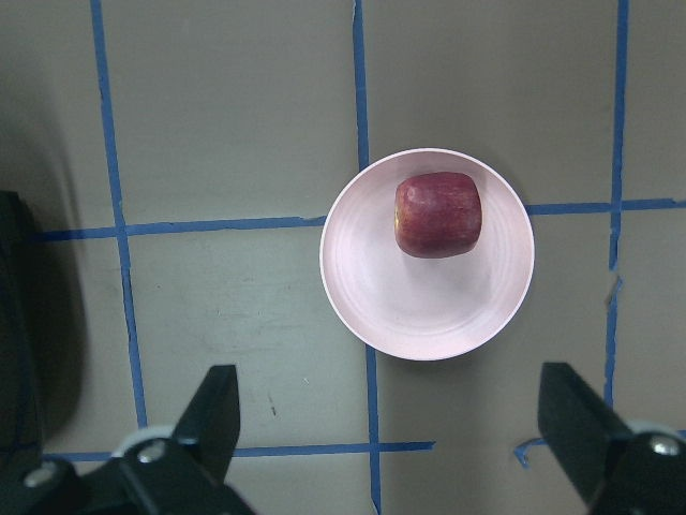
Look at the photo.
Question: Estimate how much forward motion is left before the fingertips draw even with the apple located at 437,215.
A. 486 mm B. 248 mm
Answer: B

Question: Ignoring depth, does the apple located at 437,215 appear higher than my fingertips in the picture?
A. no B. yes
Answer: B

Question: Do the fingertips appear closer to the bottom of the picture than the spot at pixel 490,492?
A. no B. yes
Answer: A

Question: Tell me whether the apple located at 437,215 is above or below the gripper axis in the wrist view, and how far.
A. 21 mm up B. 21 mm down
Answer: A

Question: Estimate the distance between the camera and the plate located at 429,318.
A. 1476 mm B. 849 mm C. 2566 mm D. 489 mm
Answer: D

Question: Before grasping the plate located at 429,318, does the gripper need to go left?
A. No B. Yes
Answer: A

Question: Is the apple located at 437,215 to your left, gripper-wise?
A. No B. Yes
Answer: A

